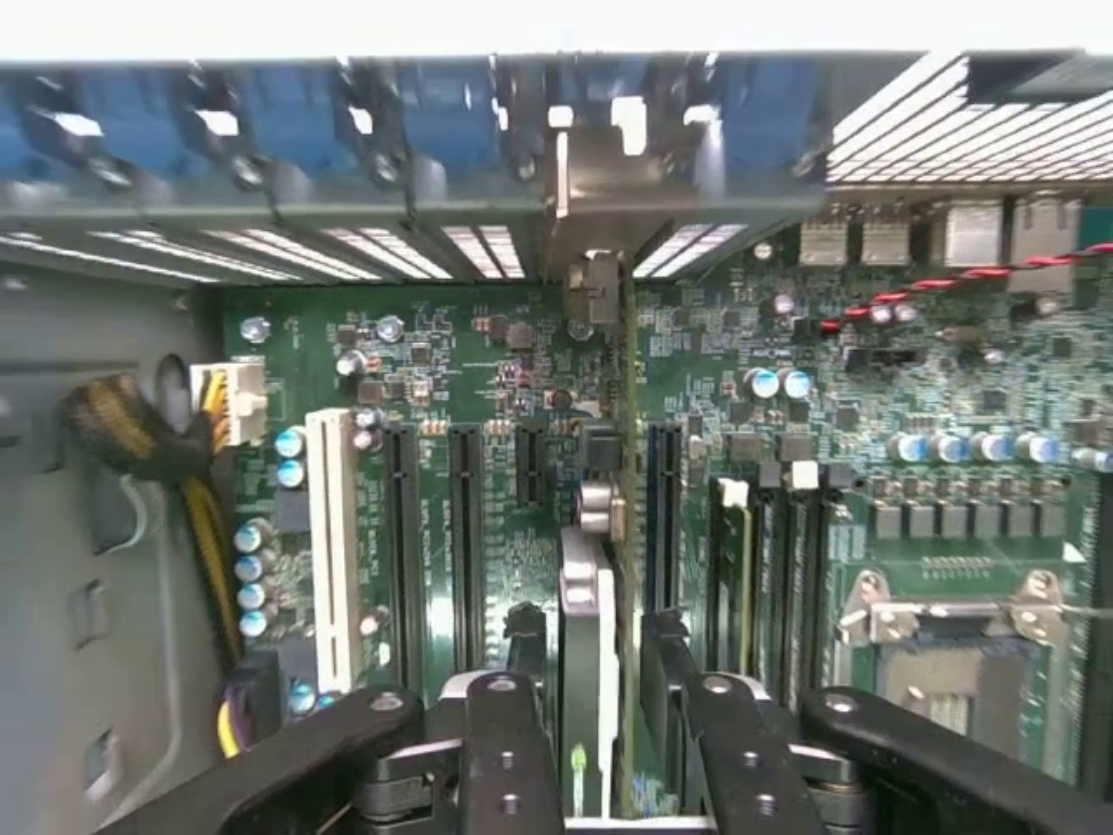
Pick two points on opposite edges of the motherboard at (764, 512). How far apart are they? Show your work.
Physical span ≈ 27.3 cm
Opposite edges: (240, 554), (1097, 486)
Apparent span = √((1097 − 240)² + (554 − 486)²) = 860 px
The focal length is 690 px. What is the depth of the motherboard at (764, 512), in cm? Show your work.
Distance from the camera = focal length × physical span ÷ apparent span = 690 × 27.3 ÷ 860 = 21.9 cm
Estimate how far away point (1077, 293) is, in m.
0.210
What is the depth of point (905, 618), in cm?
21.8
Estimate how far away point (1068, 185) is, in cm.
17.2
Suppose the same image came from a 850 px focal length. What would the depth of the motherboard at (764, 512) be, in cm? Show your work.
Distance from the camera = focal length × physical span ÷ apparent span = 850 × 27.3 ÷ 860 = 27.0 cm
